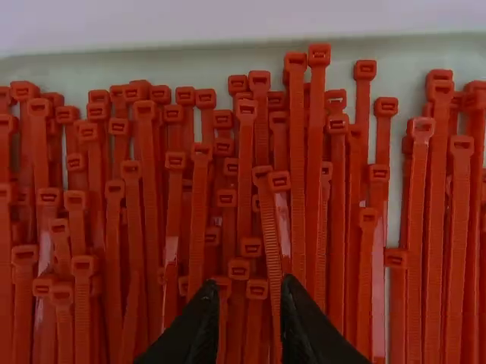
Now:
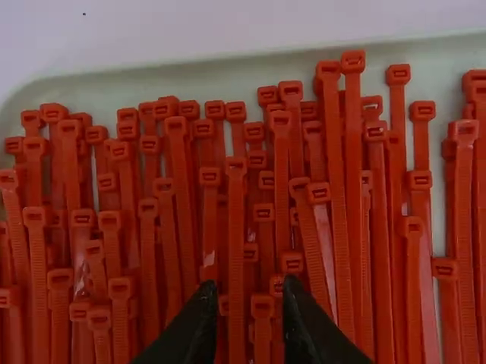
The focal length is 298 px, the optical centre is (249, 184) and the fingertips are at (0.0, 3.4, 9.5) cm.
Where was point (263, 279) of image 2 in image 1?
[223, 262]
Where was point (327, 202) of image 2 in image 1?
[287, 190]
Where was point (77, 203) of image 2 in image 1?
[45, 182]
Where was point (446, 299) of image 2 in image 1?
[395, 287]
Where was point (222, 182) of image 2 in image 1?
[187, 167]
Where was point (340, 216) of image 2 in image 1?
[299, 204]
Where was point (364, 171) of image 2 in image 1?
[325, 162]
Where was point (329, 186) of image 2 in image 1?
[289, 175]
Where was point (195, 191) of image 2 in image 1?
[162, 174]
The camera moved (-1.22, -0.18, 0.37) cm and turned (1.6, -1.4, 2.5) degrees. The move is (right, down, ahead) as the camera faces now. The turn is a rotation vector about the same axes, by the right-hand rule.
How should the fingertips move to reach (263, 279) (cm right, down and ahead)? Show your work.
Same point in image 1: (223, 262)
Lens distortion: small
Without the rotation = (223, 262) rotated by (-1.6, 1.4, -2.5) degrees = (234, 272)
Disparity in x = 234 - 263 = -29 px
Pixels from centre = 234 - 249 = -15 px
Depth = (focal length × move right - pixels from centre × move ahead) / disparity = (298 × (-1.22) - (-15) × 0.37) / (-29) = (-363.56 - (-5.55)) / (-29) = -358.01 / (-29) = 12.3 cm
Right of the camera = (x - centre x) × depth / focal length = (263 - 249) × 12.3 / 298 = 0.6 cm
Down from the camera = (y - centre y) × depth / focal length = (279 - 184) × 12.3 / 298 = 3.9 cm
Offset = (right, down, depth) - fingertips = (0.6, 3.9, 12.3) - (0.0, 3.4, 9.5) = (0.6, 0.5, 2.8) cm
Is that point where the fingertips would close? no
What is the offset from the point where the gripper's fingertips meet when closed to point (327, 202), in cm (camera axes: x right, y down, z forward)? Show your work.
Same point in image 1: (287, 190)
Lens distortion: small
Without the rotation = (287, 190) rotated by (-1.6, 1.4, -2.5) degrees = (295, 197)
Disparity in x = 295 - 327 = -32 px
Pixels from centre = 295 - 249 = 46 px
Depth = (focal length × move right - pixels from centre × move ahead) / disparity = (298 × (-1.22) - 46 × 0.37) / (-32) = (-363.56 - 17.02) / (-32) = -380.58 / (-32) = 11.9 cm
Right of the camera = (x - centre x) × depth / focal length = (327 - 249) × 11.9 / 298 = 3.1 cm
Down from the camera = (y - centre y) × depth / focal length = (202 - 184) × 11.9 / 298 = 0.7 cm
Offset = (right, down, depth) - fingertips = (3.1, 0.7, 11.9) - (0.0, 3.4, 9.5) = (3.1, -2.7, 2.4) cm
Is that point where the fingertips would close? no
